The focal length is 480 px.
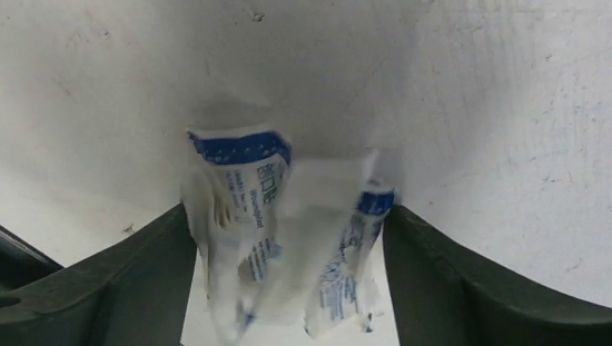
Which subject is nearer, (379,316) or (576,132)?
(576,132)

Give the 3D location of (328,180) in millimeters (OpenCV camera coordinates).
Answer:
(6, 2, 131)

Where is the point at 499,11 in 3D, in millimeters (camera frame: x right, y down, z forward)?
(40, -33, 98)

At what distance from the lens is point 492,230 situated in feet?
0.514

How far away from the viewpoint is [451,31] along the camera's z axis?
101mm

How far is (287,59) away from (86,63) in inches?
1.80

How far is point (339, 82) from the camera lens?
11.2 cm

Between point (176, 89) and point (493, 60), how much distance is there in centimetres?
7.3

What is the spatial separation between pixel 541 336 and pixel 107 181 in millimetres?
119

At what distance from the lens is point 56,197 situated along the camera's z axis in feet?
0.472

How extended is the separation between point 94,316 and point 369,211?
84 millimetres

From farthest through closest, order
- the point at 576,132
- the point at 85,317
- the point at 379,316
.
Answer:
the point at 379,316 > the point at 576,132 > the point at 85,317

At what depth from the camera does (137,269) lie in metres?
0.094

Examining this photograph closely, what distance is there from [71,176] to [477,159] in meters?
0.114

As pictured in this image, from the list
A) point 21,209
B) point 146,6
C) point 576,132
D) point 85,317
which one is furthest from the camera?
point 21,209

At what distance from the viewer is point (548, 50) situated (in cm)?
10.5

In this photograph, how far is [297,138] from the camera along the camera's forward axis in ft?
0.411

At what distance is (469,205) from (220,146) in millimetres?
76

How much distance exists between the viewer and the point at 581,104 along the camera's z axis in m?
0.117

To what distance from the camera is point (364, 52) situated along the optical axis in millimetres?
106

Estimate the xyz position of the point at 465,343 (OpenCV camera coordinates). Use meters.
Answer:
(0.026, 0.028, 0.080)

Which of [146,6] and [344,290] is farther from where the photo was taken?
[344,290]

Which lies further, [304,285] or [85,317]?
[304,285]
